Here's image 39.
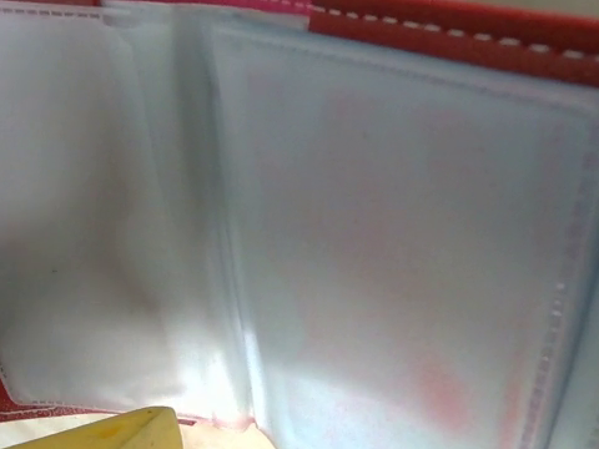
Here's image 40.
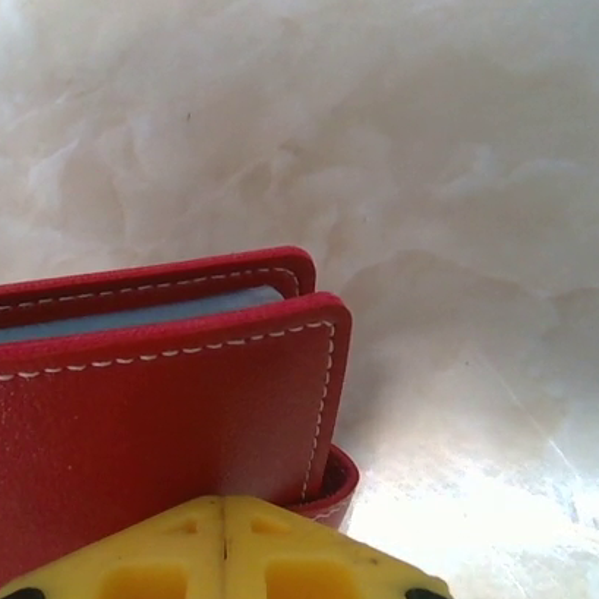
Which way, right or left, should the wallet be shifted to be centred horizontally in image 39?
left

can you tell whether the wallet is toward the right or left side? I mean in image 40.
left

